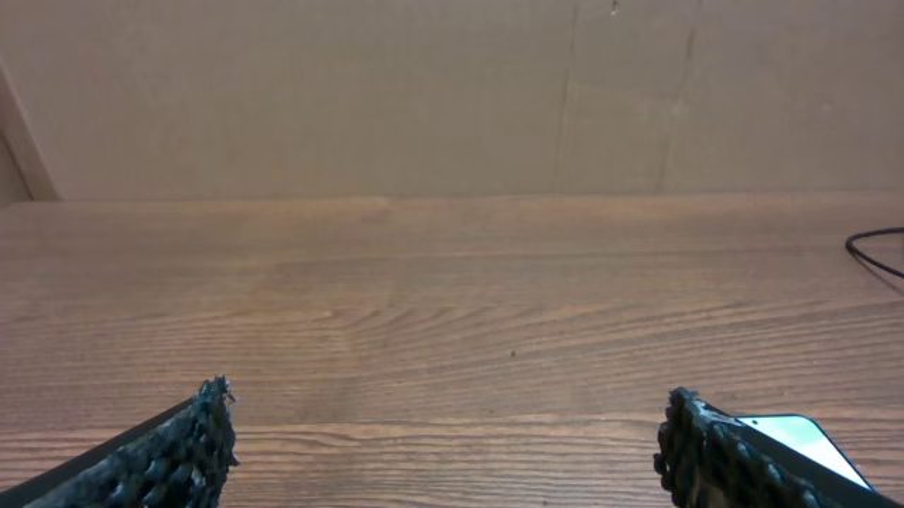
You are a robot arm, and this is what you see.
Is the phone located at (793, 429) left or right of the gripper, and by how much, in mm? 210 mm right
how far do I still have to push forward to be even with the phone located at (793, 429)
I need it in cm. 13.3 cm
